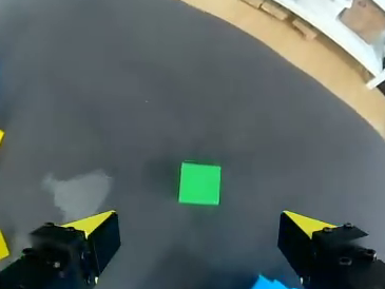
What's the green cube near (201, 182)'s width?
A: 1.2 inches
B: 2.4 inches
C: 0.5 inches
D: 5.1 inches
A: 1.2 inches

camera to the green cube near (201, 182) distance pls
A: 11.0 inches
B: 18.9 inches
C: 32.6 inches
D: 6.3 inches
D: 6.3 inches

